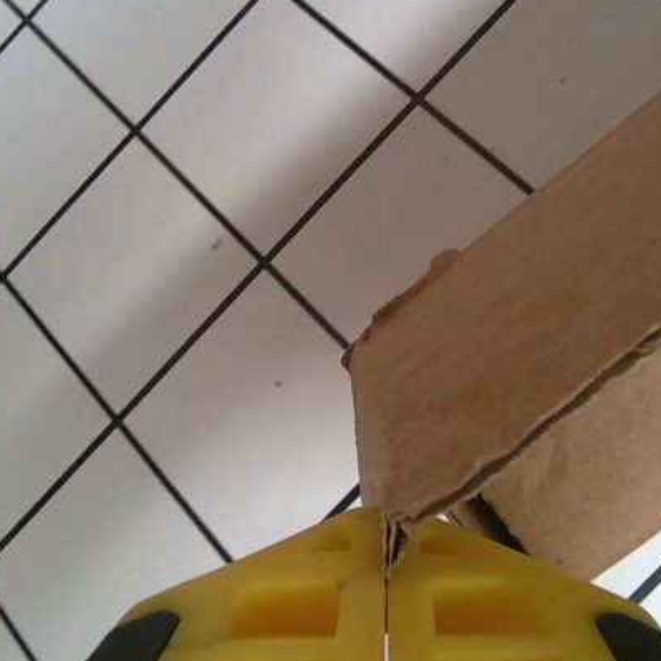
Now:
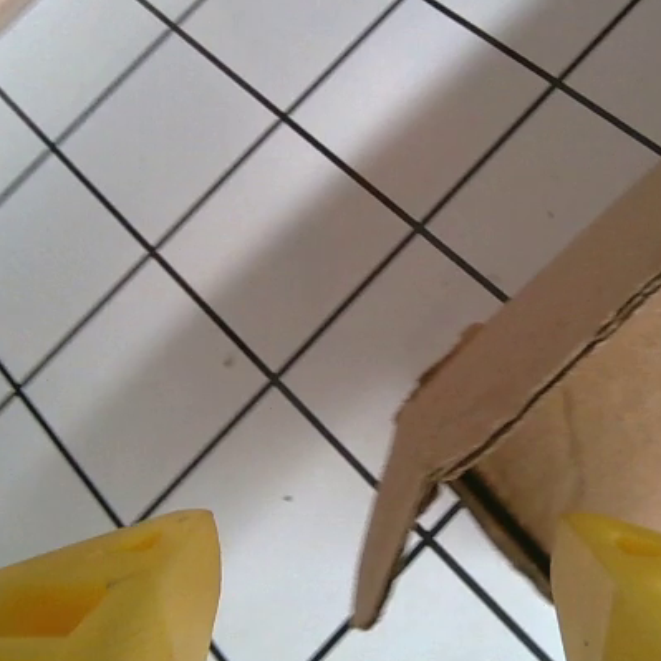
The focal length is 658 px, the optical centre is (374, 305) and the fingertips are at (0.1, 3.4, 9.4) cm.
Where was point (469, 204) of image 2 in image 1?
[472, 72]
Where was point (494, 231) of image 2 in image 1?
[499, 101]
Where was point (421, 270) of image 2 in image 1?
[418, 146]
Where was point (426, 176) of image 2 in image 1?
[427, 43]
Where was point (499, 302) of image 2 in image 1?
[504, 179]
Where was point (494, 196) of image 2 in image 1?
[500, 63]
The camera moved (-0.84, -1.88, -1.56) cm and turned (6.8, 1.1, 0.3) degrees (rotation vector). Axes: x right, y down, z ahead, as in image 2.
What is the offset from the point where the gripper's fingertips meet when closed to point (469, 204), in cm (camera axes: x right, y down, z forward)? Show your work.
In image 1: (472, 72)
Lens distortion: small
With the camera's turn undone = (472, 72) rotated by (-6.8, -1.1, -0.3) degrees = (455, 157)
Shift in y = 157 - 204 = -47 px
Pixels from centre = 157 - 305 = -148 px
Depth = (focal length * move down - pixels from centre * move ahead) / shift = (658 * (-1.88) - (-148) * (-1.56)) / (-47) = (-1237.04 - 230.88) / (-47) = -1467.92 / (-47) = 31.2 cm
Right of the camera = (x - centre x) * depth / focal length = (469 - 374) * 31.2 / 658 = 4.5 cm
Down from the camera = (y - centre y) * depth / focal length = (204 - 305) * 31.2 / 658 = -4.8 cm
Offset = (right, down, depth) - fingertips = (4.5, -4.8, 31.2) - (0.1, 3.4, 9.4) = (4.4, -8.2, 21.8) cm
Would closing now pinch that exact spot? no
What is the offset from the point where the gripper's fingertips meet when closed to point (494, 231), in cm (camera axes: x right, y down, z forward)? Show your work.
In image 1: (499, 101)
Lens distortion: small
With the camera's turn undone = (499, 101) rotated by (-6.8, -1.1, -0.3) degrees = (482, 184)
Shift in y = 184 - 231 = -47 px
Pixels from centre = 184 - 305 = -121 px
Depth = (focal length * move down - pixels from centre * move ahead) / shift = (658 * (-1.88) - (-121) * (-1.56)) / (-47) = (-1237.04 - 188.76) / (-47) = -1425.8 / (-47) = 30.3 cm
Right of the camera = (x - centre x) * depth / focal length = (494 - 374) * 30.3 / 658 = 5.5 cm
Down from the camera = (y - centre y) * depth / focal length = (231 - 305) * 30.3 / 658 = -3.4 cm
Offset = (right, down, depth) - fingertips = (5.5, -3.4, 30.3) - (0.1, 3.4, 9.4) = (5.4, -6.8, 20.9) cm
Would closing now pinch that exact spot? no
